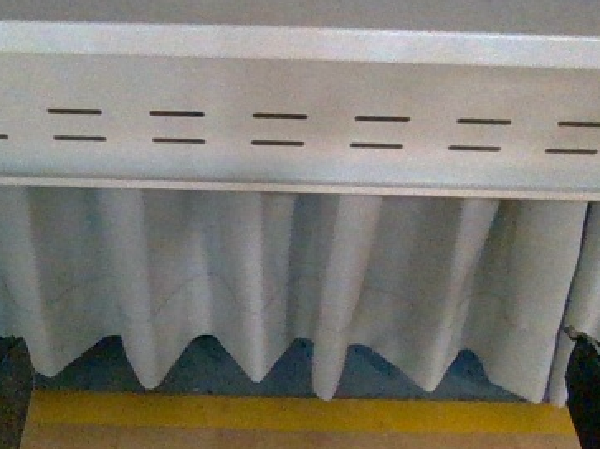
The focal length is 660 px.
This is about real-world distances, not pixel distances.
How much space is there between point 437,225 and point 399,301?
4.61 inches

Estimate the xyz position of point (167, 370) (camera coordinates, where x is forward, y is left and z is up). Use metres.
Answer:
(0.820, 0.167, -0.183)

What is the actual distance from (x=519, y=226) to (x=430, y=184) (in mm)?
177

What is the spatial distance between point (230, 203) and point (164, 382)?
0.287 meters

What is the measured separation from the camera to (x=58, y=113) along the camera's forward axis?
520 mm

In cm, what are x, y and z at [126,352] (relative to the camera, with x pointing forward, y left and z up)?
(78.9, 21.1, -15.6)

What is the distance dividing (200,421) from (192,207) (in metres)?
0.264

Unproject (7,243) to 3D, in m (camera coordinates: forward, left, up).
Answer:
(0.691, 0.319, -0.021)

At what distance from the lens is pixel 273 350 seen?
801 millimetres

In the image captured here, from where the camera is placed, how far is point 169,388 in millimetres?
830

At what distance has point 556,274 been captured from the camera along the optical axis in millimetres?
738

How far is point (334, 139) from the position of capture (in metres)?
0.569

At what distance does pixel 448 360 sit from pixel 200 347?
30.1cm

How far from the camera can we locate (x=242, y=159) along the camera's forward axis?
57.7cm

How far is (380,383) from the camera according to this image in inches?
34.21

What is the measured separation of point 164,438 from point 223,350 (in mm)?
129

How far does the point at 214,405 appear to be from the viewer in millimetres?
814

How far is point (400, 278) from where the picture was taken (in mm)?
811
